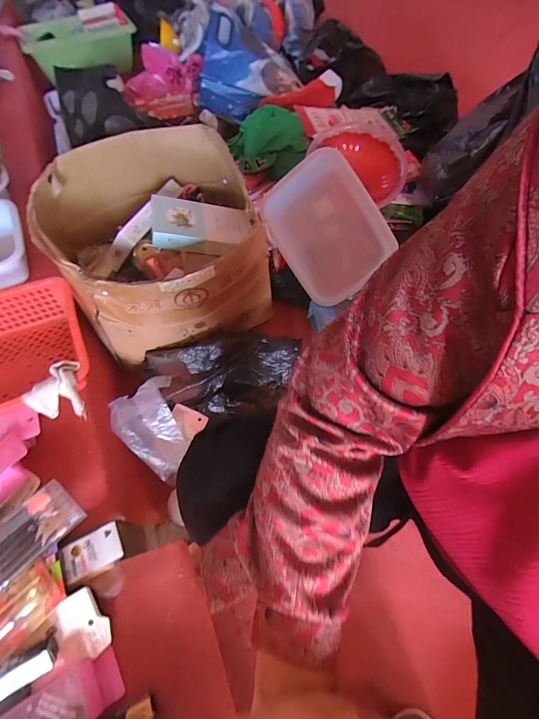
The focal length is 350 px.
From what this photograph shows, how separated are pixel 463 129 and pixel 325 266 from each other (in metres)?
0.417

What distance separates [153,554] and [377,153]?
38.88 inches

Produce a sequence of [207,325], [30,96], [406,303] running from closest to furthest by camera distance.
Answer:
[406,303] → [207,325] → [30,96]

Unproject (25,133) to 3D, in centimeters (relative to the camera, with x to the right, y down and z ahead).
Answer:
(-73.7, -68.1, 105.4)

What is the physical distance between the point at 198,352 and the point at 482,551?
1.828ft

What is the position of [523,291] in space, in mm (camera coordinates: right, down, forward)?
(94, -25, 128)

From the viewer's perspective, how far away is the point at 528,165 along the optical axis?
4.59 inches

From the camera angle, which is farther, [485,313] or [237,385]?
[237,385]

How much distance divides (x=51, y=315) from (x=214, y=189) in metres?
0.452

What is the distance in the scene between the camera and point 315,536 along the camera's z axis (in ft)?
0.750

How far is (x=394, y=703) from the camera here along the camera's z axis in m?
0.538

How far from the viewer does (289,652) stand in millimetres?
216

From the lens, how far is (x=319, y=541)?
0.754 feet

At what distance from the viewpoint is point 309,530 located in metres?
0.229

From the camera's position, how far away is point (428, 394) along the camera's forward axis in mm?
193

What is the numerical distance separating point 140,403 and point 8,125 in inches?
39.83

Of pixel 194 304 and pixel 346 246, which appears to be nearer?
pixel 194 304

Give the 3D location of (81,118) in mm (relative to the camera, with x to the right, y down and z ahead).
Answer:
(-479, -612, 887)

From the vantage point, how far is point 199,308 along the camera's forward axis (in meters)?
0.622

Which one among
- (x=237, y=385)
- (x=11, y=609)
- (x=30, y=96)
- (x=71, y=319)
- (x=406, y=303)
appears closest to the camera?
(x=406, y=303)

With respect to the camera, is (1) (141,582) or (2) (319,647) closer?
(2) (319,647)

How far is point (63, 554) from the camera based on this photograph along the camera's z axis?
18.70 inches

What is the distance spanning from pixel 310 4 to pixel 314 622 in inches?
77.53
